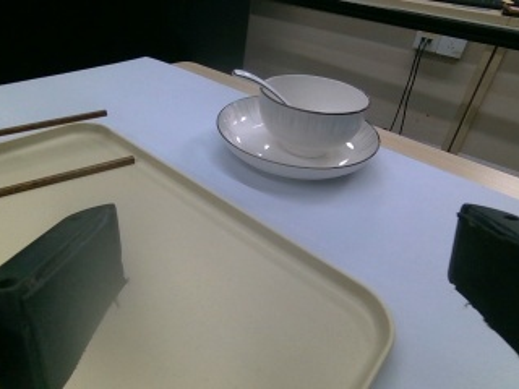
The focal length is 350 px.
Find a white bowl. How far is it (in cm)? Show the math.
Position in the image: (313, 125)
Edge pixels: (261, 115), (362, 115)
Size in the image = 362 - 261 = 101 px
Real size ~ 9.7 cm
Distance from the camera = focal length * real size / size in the image = 350 * 9.7 / 101 = 33.6 cm
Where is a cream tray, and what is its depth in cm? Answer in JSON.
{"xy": [240, 315], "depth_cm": 22.6}
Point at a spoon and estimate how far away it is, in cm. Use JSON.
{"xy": [255, 80], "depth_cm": 36.8}
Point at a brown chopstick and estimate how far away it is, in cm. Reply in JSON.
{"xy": [114, 164], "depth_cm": 34.4}
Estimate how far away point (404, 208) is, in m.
0.339
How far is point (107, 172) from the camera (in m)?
0.339
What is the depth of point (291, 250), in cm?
26.6
